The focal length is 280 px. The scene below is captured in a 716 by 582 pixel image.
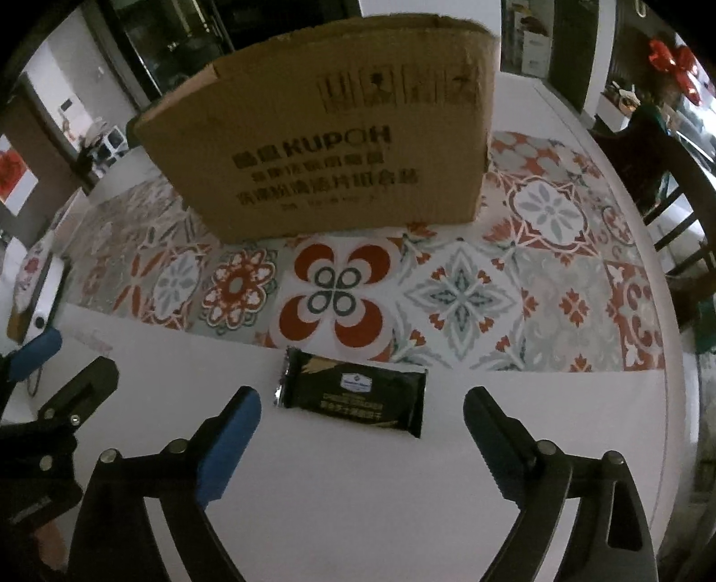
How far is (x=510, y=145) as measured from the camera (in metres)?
0.252

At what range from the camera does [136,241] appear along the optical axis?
313mm

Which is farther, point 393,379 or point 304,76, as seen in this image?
point 393,379

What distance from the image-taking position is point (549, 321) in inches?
6.26

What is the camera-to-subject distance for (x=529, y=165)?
233mm

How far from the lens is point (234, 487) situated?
143 mm

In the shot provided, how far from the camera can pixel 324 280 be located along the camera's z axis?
207 millimetres

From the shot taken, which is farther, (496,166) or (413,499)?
(496,166)

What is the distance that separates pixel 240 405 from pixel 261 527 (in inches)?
4.79

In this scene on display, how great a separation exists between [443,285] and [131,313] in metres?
0.327

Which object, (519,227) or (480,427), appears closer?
(480,427)

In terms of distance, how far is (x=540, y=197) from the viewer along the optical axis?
0.690ft

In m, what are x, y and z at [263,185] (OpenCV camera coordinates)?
(-0.066, -0.075, 0.178)

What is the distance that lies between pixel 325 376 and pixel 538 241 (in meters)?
0.192

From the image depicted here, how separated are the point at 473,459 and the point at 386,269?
0.142 m

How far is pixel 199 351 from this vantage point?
20.0cm

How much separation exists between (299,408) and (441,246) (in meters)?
0.152

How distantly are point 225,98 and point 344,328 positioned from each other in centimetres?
16.4

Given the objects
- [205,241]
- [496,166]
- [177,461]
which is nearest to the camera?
[177,461]

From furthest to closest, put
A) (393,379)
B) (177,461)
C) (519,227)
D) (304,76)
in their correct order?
(519,227) > (393,379) > (304,76) > (177,461)

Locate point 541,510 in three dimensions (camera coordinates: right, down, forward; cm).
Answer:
(4.2, 4.9, 3.8)

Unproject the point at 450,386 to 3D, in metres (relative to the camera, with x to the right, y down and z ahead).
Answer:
(0.056, 0.057, 0.154)

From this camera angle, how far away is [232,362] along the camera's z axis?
189mm
